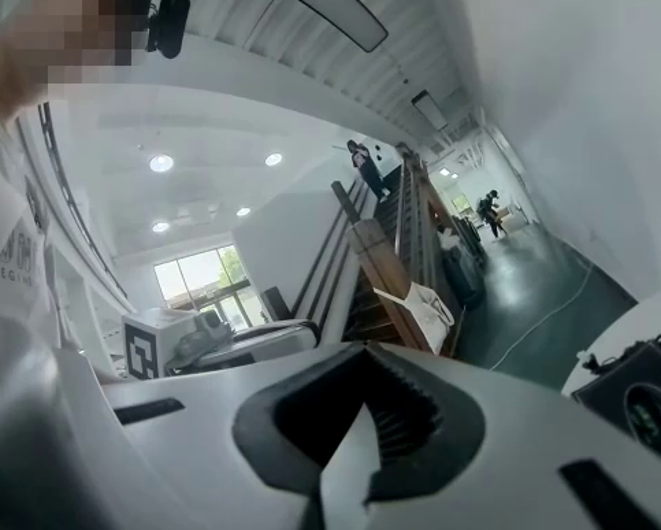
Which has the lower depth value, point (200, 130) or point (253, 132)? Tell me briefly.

The nearer one is point (200, 130).

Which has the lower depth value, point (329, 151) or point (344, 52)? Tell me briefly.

The nearer one is point (344, 52).

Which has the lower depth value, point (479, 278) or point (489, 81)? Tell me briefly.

The nearer one is point (489, 81).

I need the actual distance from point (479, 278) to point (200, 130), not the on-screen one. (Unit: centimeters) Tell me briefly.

581 centimeters

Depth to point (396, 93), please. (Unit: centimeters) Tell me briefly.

That's 182 centimeters.

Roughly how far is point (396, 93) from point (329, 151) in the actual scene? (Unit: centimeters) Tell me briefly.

Just about 443 centimeters.

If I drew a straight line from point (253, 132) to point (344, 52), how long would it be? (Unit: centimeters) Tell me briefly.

Roughly 417 centimeters.

